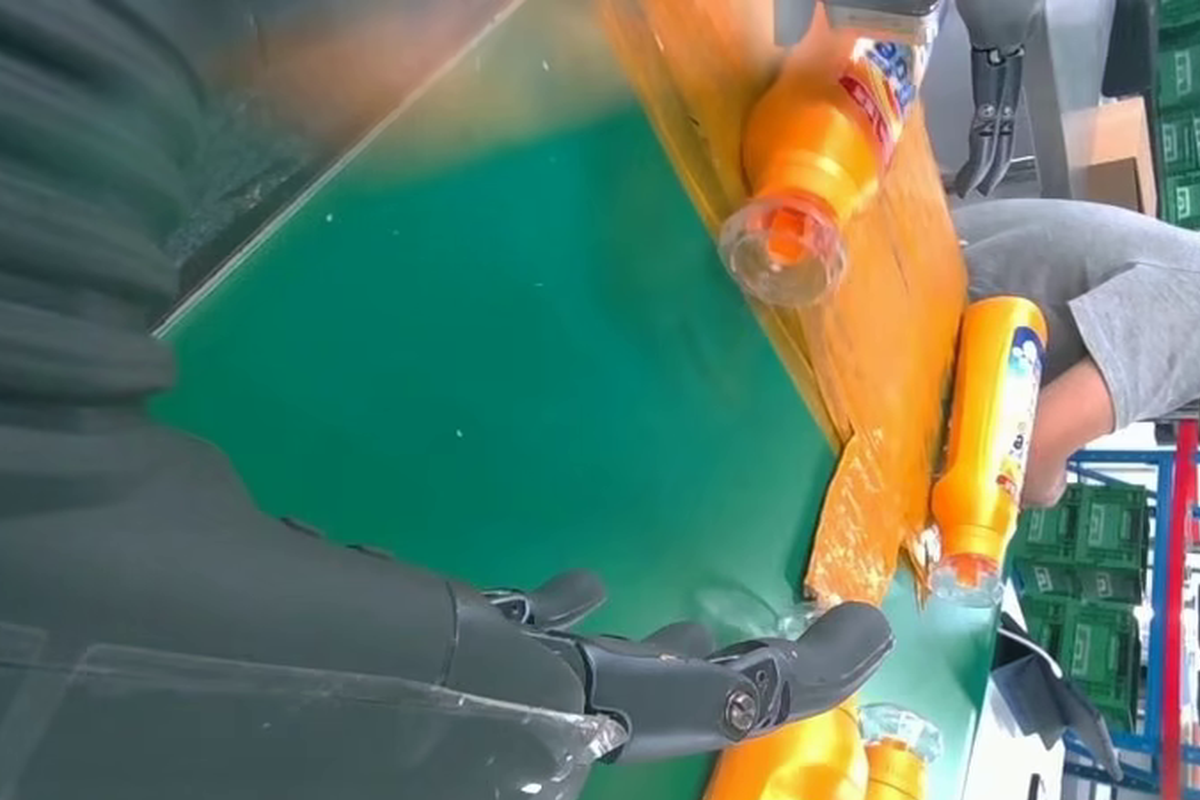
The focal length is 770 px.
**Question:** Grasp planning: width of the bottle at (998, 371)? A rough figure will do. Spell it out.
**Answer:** six centimetres

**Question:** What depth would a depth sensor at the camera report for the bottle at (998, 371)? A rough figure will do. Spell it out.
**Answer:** sixty-seven centimetres

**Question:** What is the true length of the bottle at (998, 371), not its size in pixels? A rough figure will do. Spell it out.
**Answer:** twenty-eight centimetres

